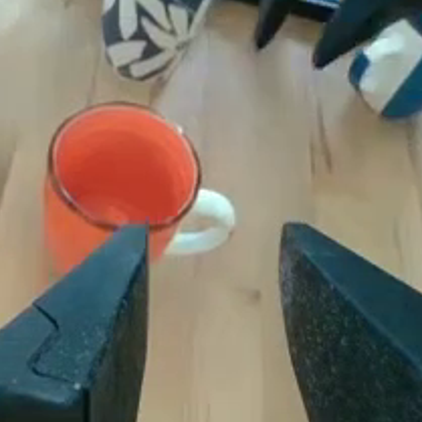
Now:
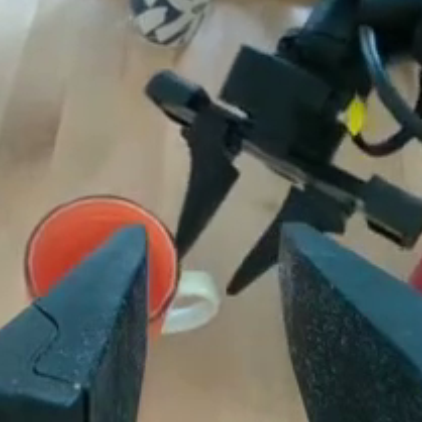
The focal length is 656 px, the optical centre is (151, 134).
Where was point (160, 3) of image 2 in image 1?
[138, 36]
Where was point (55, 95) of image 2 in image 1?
[5, 138]
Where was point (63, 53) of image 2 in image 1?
[18, 83]
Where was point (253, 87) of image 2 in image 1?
moved
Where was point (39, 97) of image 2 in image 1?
out of view
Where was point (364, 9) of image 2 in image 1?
moved
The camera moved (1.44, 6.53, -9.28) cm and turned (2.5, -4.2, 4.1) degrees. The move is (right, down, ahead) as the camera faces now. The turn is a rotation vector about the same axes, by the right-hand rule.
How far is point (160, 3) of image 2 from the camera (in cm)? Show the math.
In image 1: (138, 36)
Lens distortion: small
Without the rotation = (138, 36) rotated by (-2.5, 4.2, -4.1) degrees = (180, 64)
Parallax in y = 64 - 3 = 61 px
Pixels from centre = 64 - 134 = -70 px
Depth = (focal length · move down - pixels from centre · move ahead) / parallax = (656 · 6.53 - (-70) · (-9.28)) / 61 = (4283.68 - 649.6) / 61 = 3634.08 / 61 = 59.6 cm
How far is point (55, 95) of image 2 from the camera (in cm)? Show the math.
In image 1: (5, 138)
Lens distortion: small
Without the rotation = (5, 138) rotated by (-2.5, 4.2, -4.1) degrees = (56, 175)
Parallax in y = 175 - 95 = 80 px
Pixels from centre = 175 - 134 = 41 px
Depth = (focal length · move down - pixels from centre · move ahead) / parallax = (656 · 6.53 - 41 · (-9.28)) / 80 = (4283.68 - (-380.48)) / 80 = 4664.16 / 80 = 58.3 cm
